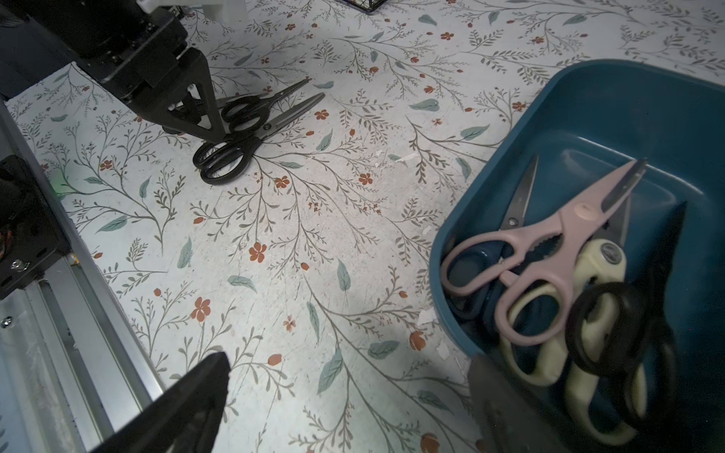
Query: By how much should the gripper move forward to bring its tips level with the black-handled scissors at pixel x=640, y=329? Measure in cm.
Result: Approximately 5.2 centimeters.
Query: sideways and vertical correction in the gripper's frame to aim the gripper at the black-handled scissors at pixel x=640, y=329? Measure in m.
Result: Go 0.178 meters to the right and 0.038 meters down.
